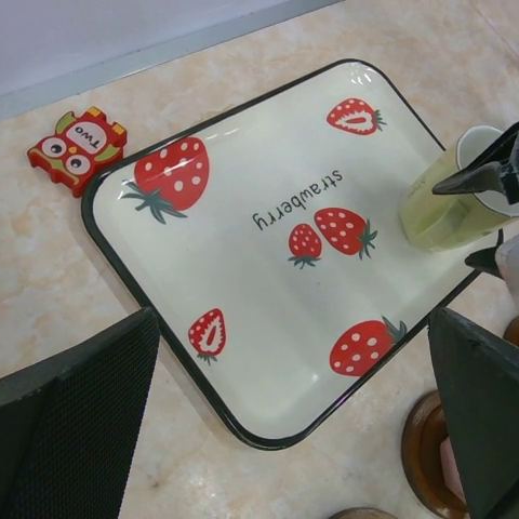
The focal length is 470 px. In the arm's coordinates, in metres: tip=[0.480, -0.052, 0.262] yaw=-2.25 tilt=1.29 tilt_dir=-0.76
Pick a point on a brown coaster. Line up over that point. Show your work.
Brown coaster: pixel (424, 437)
Spot straight below the gripper: (212, 401)
Gap right in the picture ≈ 0.181 m
Gap up in the picture ≈ -0.022 m
Picture right, in the arm's axes = (cos(yaw), sin(yaw)) = (cos(-2.25), sin(-2.25)) = (-0.628, -0.778)
Picture up, in the arm's axes = (-sin(yaw), cos(yaw)) = (0.778, -0.628)
Move = gap right × picture right + gap up × picture up = 0.181 × (-0.628, -0.778) + (-0.022) × (0.778, -0.628) = (-0.131, -0.127) m
New position = tip + move = (0.480, -0.052) + (-0.131, -0.127) = (0.349, -0.179) m
Length of the move = √((-0.131)² + (-0.127)²) = 0.182 m
Already lined up (within 0.02 m)? 0.182 ≥ 0.02, so no
